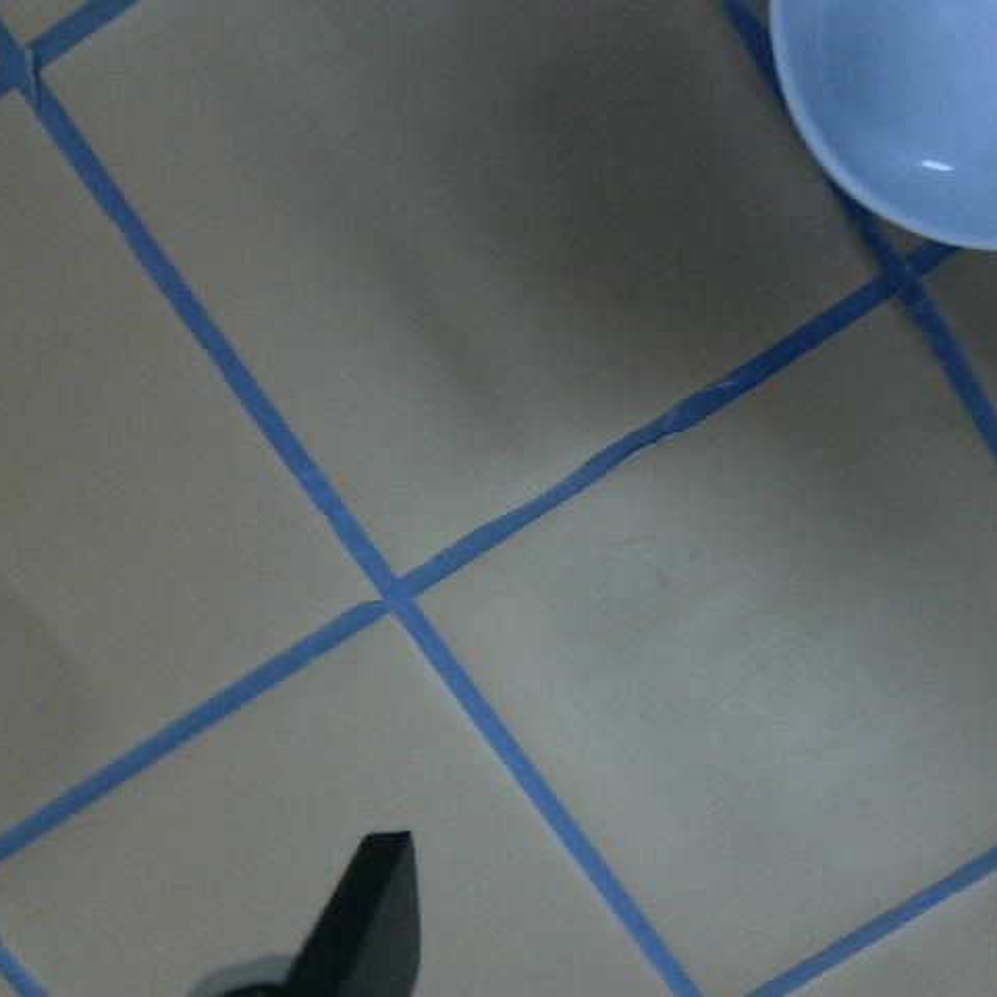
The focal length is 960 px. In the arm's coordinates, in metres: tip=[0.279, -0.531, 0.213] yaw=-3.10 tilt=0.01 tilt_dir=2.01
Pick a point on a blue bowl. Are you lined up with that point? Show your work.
Blue bowl: pixel (989, 123)
Going straight down, the gripper lands at: (663, 585)
Gap right in the picture: about 0.118 m
Gap up in the picture: about 0.165 m
Picture right, in the arm's axes = (cos(yaw), sin(yaw)) = (cos(-3.10), sin(-3.10)) = (-0.999, -0.042)
Picture up, in the arm's axes = (-sin(yaw), cos(yaw)) = (0.042, -0.999)
Move = gap right * picture right + gap up * picture up = 0.118 * (-0.999, -0.042) + 0.165 * (0.042, -0.999) = (-0.111, -0.170) m
New position = tip + move = (0.279, -0.531) + (-0.111, -0.170) = (0.168, -0.701) m
Length of the move = sqrt((-0.111)^2 + (-0.170)^2) = 0.203 m
Lined up (within 0.02 m)? 0.203 >= 0.02, so no
